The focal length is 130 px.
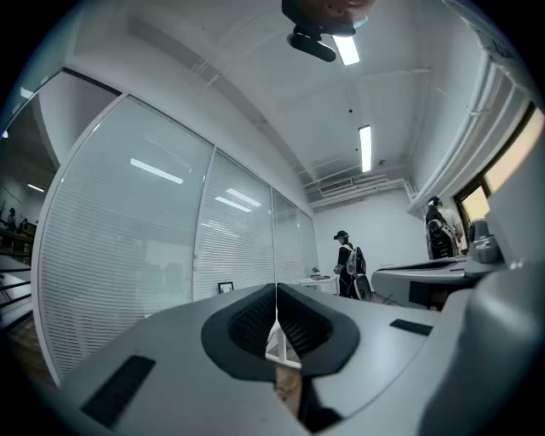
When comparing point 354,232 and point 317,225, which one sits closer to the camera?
point 354,232

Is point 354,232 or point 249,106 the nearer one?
point 249,106

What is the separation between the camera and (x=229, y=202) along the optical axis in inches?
54.30

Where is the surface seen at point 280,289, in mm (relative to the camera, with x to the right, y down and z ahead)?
(6, 58, 98)

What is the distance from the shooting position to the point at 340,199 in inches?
134.70

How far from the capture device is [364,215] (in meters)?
3.114

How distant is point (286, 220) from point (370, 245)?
2.380 m

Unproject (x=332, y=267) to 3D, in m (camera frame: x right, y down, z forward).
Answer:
(1.544, 1.272, 3.078)

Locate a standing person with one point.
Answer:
(346, 266)

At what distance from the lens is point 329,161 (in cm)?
284.6

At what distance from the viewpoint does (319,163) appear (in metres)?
2.958

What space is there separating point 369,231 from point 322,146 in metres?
2.454

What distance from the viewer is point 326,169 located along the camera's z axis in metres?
3.141

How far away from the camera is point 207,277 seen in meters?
0.964

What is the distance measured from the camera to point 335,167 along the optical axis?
3048 mm

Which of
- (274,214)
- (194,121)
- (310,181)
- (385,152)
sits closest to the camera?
(194,121)

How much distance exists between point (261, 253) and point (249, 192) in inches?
32.71

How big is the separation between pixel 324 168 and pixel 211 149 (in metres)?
2.796
